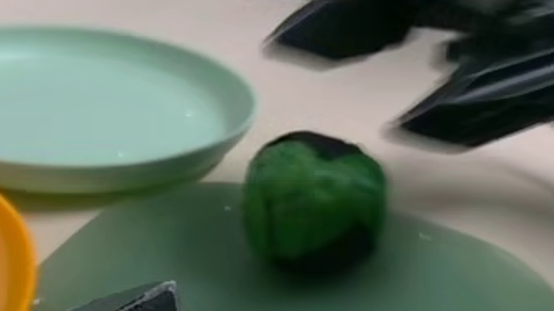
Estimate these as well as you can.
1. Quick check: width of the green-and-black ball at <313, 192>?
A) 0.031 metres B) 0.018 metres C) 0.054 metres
C
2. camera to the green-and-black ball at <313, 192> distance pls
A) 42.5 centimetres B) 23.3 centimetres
B
